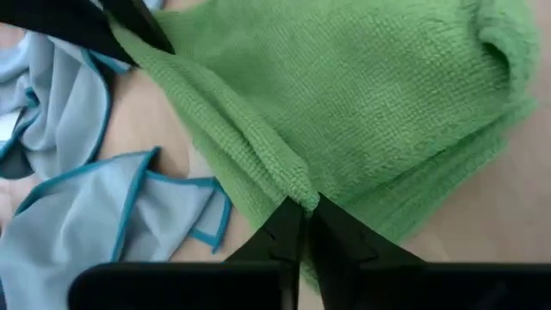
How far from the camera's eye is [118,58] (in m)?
0.12

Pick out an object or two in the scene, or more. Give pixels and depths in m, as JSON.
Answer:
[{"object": "green towel", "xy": [362, 112], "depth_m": 0.113}]

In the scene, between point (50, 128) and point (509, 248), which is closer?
point (509, 248)

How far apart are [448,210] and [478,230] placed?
0.042 ft

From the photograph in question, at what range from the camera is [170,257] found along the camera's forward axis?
201 mm

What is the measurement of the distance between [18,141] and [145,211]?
20.8cm

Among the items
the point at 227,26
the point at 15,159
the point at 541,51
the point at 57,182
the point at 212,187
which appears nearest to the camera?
the point at 541,51

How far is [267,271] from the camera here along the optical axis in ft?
0.11

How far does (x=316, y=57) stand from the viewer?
0.12m

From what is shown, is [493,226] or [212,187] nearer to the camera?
[493,226]

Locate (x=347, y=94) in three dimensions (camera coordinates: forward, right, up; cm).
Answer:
(11.6, 3.0, 2.6)

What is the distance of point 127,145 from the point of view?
0.779 ft

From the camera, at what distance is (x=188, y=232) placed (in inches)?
7.51

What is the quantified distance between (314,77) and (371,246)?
81 mm

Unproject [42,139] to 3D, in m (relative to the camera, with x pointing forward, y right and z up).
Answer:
(0.275, -0.234, 0.018)

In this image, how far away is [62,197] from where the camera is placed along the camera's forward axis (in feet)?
0.77

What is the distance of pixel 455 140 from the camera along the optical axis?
0.10 m

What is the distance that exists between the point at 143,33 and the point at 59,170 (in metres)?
0.21
